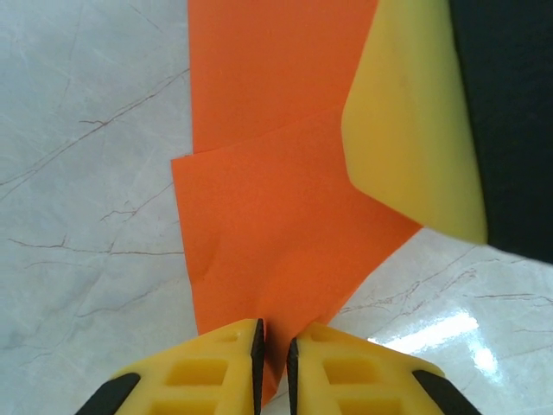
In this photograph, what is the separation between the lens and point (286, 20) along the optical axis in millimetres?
106

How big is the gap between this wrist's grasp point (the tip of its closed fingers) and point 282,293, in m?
0.013

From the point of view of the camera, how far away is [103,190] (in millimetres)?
104

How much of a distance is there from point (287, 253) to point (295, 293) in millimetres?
12

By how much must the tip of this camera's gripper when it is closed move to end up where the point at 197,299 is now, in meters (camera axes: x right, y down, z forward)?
(-0.023, -0.008, 0.010)

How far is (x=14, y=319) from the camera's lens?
0.335ft

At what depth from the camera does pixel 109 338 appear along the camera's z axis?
0.335ft

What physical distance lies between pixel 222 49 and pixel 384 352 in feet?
0.313

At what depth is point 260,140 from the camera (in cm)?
10.6

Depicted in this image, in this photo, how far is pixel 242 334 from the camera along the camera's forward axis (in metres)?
0.079

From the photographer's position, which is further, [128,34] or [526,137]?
[128,34]

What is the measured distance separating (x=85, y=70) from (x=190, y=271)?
0.232 ft

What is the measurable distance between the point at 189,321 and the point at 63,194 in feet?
0.180

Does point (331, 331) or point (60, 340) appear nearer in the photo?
point (331, 331)

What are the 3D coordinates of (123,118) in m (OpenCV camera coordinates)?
(-0.046, -0.028, 0.105)

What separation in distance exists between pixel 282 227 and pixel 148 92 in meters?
0.059

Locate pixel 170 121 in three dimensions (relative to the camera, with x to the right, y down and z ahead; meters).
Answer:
(-0.031, -0.027, 0.105)

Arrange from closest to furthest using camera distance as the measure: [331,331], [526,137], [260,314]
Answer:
[526,137] < [331,331] < [260,314]

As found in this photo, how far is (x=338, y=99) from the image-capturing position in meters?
0.104

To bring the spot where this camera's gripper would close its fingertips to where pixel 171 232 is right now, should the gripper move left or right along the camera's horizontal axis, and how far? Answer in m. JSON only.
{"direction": "left", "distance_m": 0.031}

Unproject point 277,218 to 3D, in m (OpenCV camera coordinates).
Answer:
(0.002, 0.003, 0.102)

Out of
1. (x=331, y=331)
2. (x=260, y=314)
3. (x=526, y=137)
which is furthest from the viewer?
(x=260, y=314)

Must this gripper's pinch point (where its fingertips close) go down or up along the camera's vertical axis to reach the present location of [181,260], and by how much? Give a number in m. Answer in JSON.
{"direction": "up", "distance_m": 0.019}

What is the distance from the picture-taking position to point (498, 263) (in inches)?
4.12

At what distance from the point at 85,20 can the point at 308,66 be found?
0.235 feet

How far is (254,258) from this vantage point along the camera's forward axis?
0.334 ft
